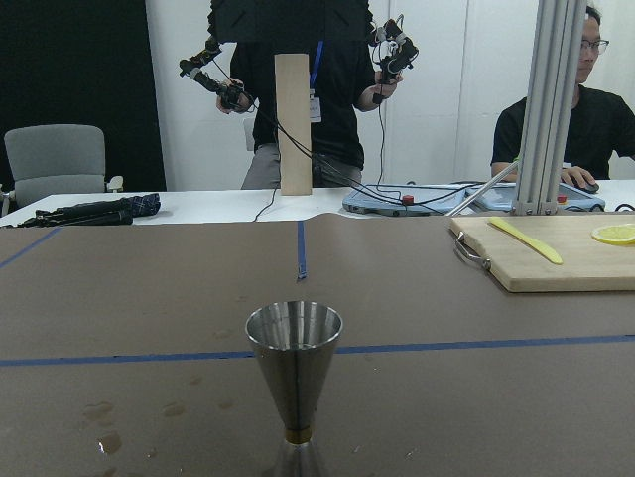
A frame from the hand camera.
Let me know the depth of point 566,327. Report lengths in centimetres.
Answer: Point 566,327 sits about 44.3 cm away.
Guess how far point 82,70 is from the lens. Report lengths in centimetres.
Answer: It's 226.1 cm away.
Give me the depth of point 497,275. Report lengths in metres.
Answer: Approximately 0.539 m.
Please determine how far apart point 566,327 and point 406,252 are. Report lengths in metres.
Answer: Just about 0.235 m.
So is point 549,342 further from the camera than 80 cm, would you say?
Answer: no
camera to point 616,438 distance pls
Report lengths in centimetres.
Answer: Point 616,438 sits about 30.7 cm away.
